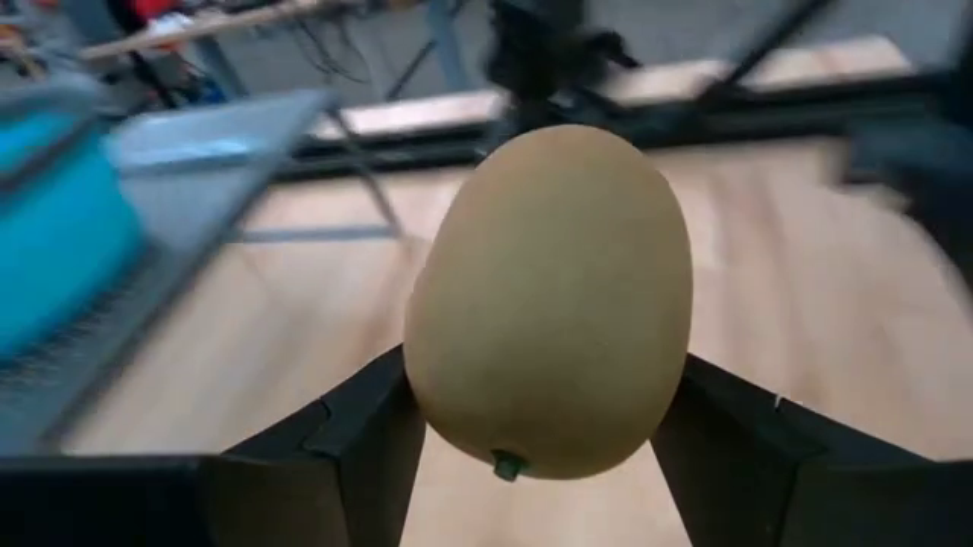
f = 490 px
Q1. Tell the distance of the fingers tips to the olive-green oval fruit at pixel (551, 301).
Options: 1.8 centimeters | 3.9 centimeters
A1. 3.9 centimeters

